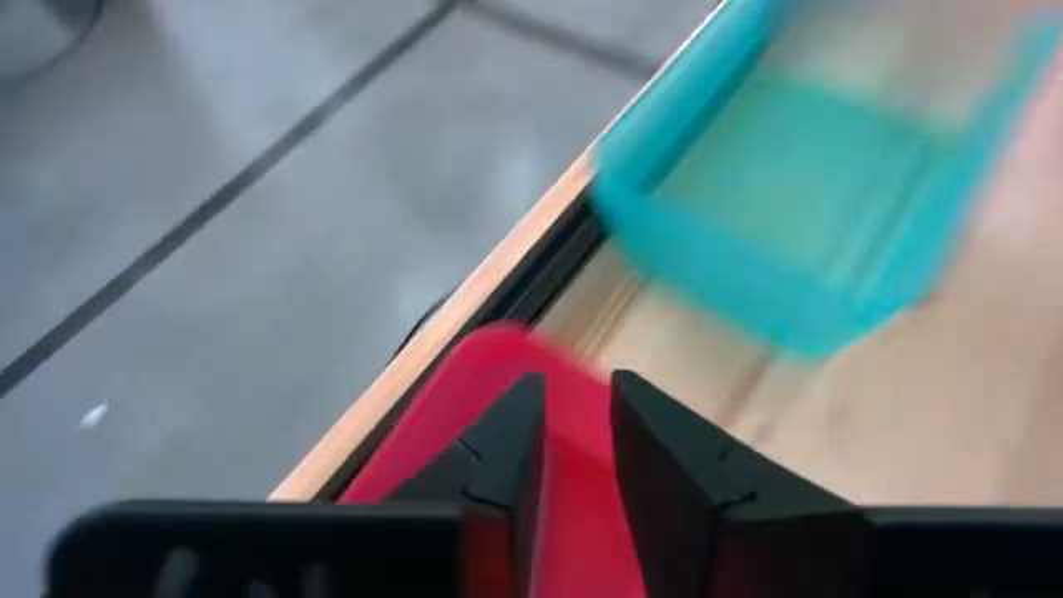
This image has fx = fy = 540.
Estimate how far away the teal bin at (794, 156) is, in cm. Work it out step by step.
Real span: about 15.4 cm
Edge pixels: (679, 56), (965, 208)
Span in pixels = sqrt((965 - 679)^2 + (208 - 56)^2) = 324 px
Depth = focal length * real span / span in pixels = 540 * 15.4 / 324 = 25.7 cm
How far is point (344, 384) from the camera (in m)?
1.194
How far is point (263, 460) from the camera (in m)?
1.133
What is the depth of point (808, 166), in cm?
27.8
